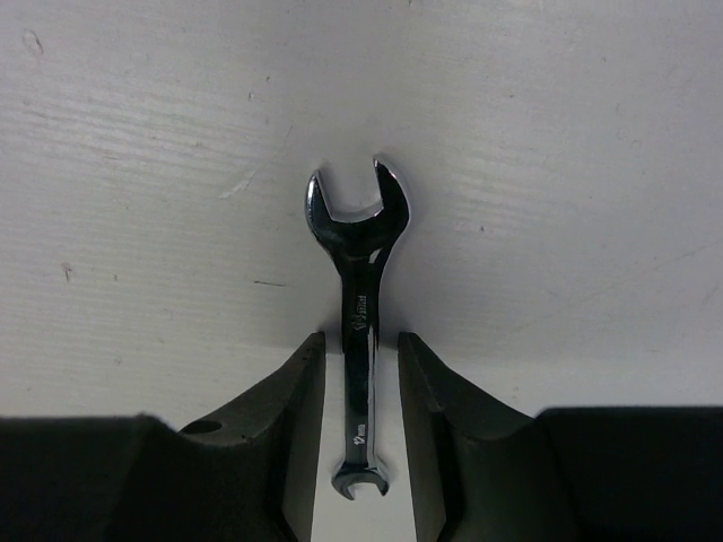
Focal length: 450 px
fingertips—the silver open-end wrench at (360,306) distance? 17 millimetres
